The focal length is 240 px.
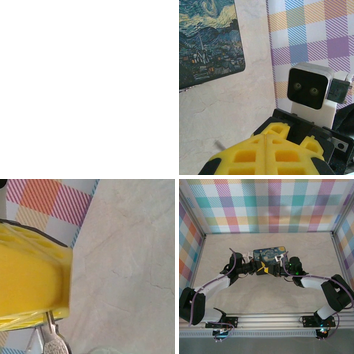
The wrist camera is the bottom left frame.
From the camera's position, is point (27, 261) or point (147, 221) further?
point (147, 221)

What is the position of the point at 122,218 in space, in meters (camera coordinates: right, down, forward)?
(0.061, -0.085, 0.454)

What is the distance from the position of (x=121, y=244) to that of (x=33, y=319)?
1.144 feet

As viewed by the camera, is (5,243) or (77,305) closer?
(5,243)

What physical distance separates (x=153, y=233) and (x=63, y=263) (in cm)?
30.0

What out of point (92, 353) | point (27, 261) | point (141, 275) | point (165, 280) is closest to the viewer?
point (27, 261)

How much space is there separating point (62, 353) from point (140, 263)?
0.996ft

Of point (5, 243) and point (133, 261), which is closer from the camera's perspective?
point (5, 243)

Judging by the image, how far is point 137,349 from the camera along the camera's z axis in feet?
1.047

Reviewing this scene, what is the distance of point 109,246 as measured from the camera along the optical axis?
1.533 feet

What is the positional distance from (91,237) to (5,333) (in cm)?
40.9

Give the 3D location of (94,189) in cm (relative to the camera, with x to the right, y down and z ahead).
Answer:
(1.5, -20.8, 67.5)

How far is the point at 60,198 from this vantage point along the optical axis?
0.652m

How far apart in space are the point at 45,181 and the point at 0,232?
565mm

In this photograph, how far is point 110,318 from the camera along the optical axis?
1.293ft

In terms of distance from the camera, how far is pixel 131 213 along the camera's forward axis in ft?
1.420

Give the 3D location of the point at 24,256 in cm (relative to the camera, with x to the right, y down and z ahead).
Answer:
(-2.1, -0.3, 7.9)

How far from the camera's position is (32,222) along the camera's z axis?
2.108 ft

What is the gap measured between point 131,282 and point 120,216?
14.8cm

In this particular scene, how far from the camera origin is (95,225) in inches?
21.83

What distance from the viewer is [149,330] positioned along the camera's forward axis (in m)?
0.310

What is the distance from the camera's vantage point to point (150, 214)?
384 mm

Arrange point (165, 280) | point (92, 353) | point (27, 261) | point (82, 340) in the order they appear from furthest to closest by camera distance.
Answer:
point (82, 340) → point (92, 353) → point (165, 280) → point (27, 261)
